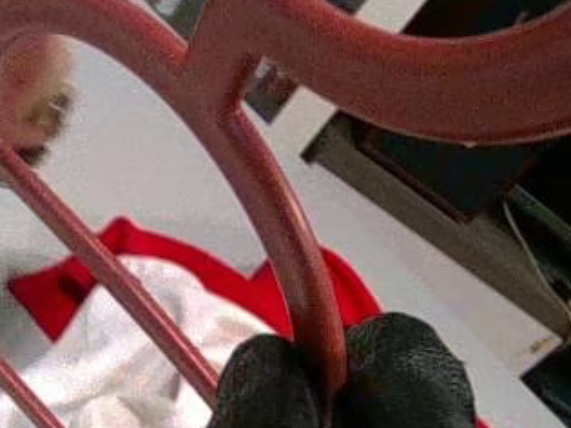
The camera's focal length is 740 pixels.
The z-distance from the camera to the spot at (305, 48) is 66 millimeters.
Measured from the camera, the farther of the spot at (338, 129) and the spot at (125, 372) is the spot at (338, 129).
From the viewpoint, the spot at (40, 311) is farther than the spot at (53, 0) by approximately 200 millimeters.
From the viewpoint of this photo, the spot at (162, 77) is 81 millimeters away.
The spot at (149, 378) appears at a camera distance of 242 millimeters.
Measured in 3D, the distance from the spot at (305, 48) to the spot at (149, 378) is 195 millimeters.
